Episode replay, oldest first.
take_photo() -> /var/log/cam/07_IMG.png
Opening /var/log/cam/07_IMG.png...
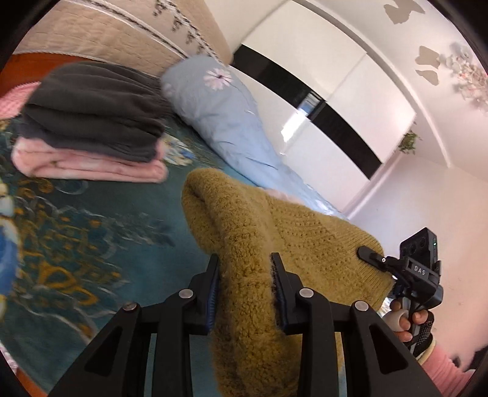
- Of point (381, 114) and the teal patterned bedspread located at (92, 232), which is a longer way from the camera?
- point (381, 114)
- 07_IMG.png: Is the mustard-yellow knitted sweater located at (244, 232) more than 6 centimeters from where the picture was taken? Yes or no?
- yes
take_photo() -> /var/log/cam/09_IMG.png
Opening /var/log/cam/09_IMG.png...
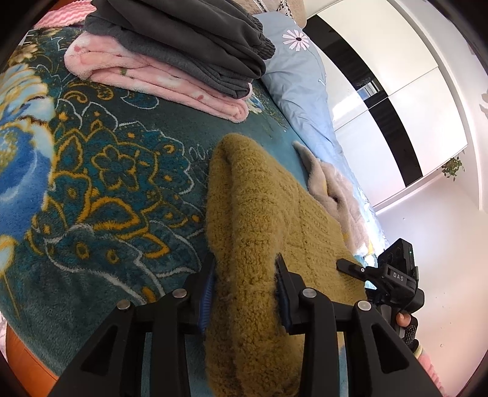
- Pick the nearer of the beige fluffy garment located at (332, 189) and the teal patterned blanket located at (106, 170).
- the teal patterned blanket
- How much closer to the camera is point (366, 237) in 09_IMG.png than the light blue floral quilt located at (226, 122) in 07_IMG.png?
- 24.3 centimeters
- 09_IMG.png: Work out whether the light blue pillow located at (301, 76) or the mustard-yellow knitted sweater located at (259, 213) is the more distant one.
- the light blue pillow
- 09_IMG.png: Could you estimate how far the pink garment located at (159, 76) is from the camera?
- 17.2 centimeters
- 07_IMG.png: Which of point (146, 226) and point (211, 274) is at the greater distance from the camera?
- point (146, 226)
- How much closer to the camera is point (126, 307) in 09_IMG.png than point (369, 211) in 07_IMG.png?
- 296.0 centimeters
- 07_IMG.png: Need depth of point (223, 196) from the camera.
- 13.8 centimeters
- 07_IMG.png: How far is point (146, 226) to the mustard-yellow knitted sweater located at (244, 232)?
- 19.2 centimeters
